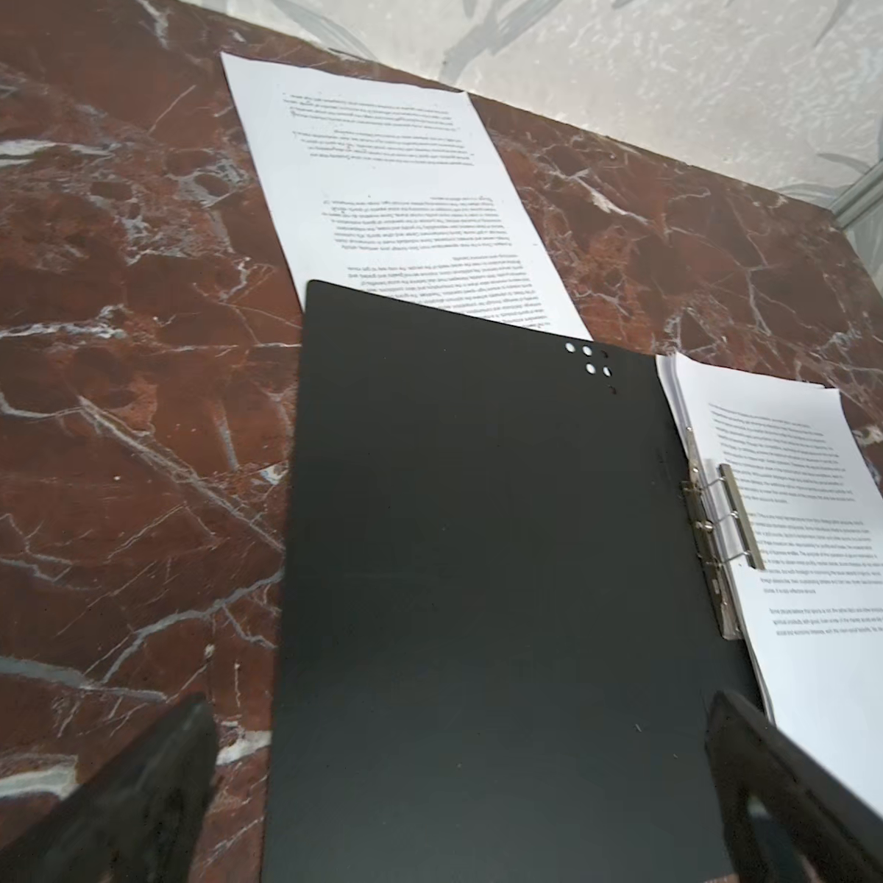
1. For alignment with the metal spine clip, would you move the gripper left or right?
Right
2. For alignment with the folder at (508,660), would you move the gripper left or right?
Right
3. So how far away from us is the folder in this picture, in mm?
Approximately 254 millimetres
4. Ignoring left-right and up-down, how far ahead of the fingers along the tool axis is the metal spine clip, in mm?
Approximately 219 millimetres
